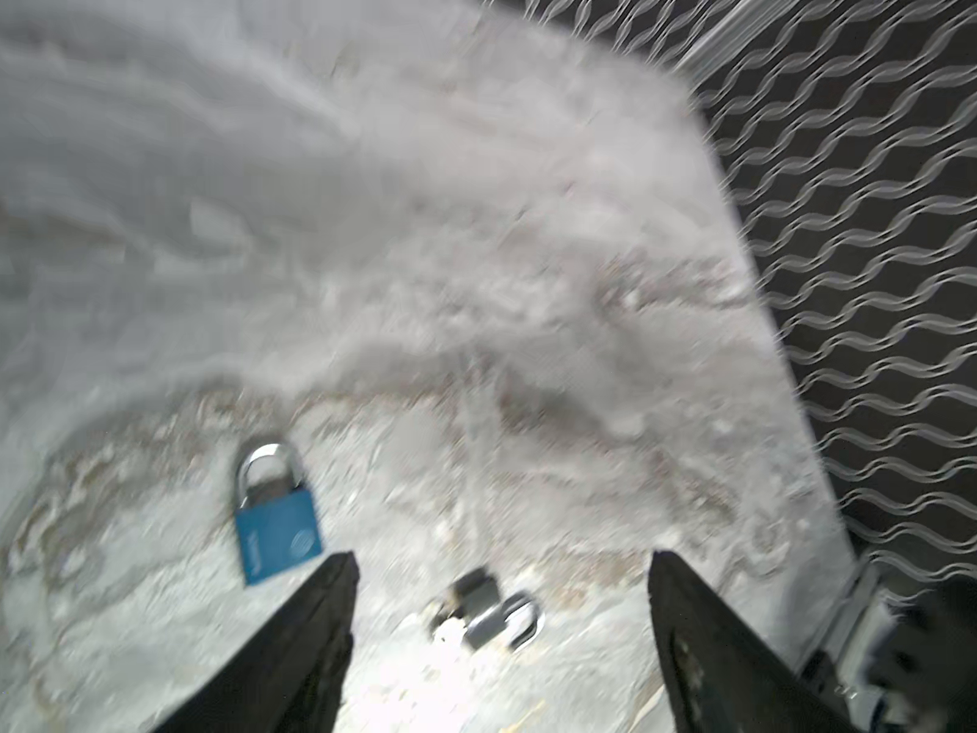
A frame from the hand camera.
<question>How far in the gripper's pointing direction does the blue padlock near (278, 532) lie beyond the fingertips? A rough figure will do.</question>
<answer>~9cm.</answer>
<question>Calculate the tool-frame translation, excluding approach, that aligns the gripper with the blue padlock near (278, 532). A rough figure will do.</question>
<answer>Left by 11cm and down by 9cm.</answer>
